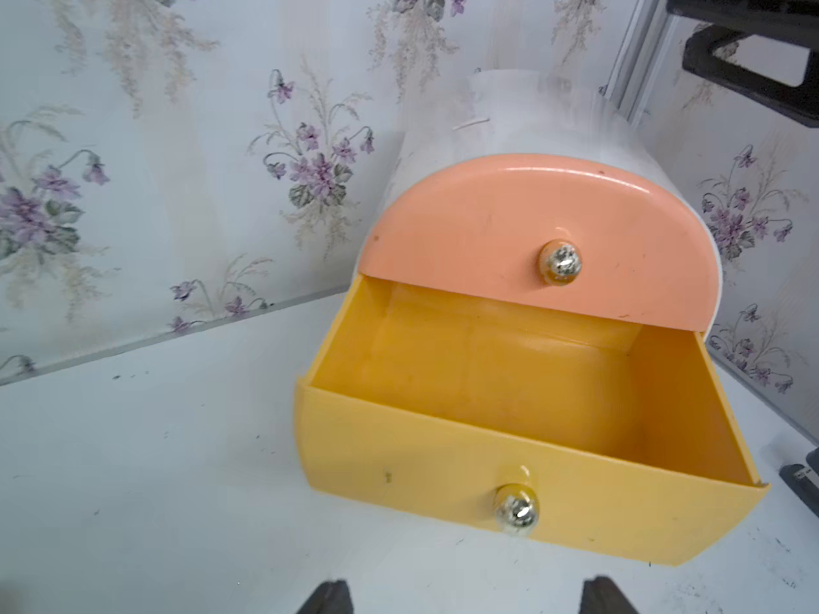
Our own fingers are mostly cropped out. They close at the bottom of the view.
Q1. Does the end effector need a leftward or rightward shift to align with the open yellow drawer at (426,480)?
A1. Left

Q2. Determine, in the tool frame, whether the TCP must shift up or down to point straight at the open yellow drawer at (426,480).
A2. Down

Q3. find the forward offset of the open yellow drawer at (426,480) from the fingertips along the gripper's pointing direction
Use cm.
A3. 10.6 centimeters

